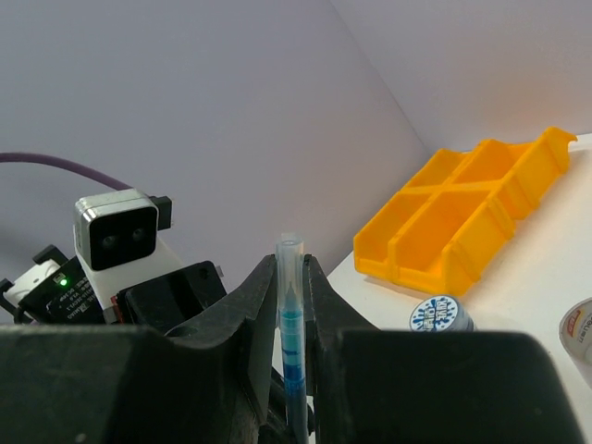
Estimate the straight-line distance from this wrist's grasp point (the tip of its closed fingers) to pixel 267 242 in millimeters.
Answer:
673

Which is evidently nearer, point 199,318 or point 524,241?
point 199,318

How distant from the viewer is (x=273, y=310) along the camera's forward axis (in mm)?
121

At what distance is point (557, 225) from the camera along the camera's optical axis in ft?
1.628

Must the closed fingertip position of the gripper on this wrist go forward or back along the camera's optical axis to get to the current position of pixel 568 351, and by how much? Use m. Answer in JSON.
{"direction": "forward", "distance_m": 0.166}

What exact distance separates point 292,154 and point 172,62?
0.310 m

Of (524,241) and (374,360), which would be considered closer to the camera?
(374,360)

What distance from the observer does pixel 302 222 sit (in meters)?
0.846

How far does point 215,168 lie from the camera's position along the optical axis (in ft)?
2.509

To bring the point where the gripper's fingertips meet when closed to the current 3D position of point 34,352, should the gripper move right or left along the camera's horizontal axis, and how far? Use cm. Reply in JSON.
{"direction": "left", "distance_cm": 1.9}

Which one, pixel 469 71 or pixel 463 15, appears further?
pixel 469 71

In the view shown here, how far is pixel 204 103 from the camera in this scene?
0.749 metres

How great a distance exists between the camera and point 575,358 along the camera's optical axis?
1.022ft

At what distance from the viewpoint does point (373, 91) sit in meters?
0.904

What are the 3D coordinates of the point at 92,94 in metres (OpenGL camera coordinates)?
(-0.395, 0.232, -0.669)

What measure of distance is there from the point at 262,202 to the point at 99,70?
0.400 m

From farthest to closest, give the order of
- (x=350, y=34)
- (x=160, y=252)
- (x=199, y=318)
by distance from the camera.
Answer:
(x=350, y=34) > (x=160, y=252) > (x=199, y=318)

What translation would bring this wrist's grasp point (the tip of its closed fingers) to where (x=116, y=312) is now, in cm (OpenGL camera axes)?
(-10.3, -3.5, -6.0)

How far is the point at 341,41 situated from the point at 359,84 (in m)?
0.109

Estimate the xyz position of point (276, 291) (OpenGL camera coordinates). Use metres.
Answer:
(-0.010, -0.026, -0.130)

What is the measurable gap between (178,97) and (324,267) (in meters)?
0.491

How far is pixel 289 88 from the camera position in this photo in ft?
2.692

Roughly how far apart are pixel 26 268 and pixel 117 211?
591 mm

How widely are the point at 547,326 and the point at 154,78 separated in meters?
0.756

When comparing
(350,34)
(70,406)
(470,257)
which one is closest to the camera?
(70,406)

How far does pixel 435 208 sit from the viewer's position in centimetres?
61.1

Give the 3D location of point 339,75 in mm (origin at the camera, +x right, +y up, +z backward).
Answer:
(83, 344, -865)
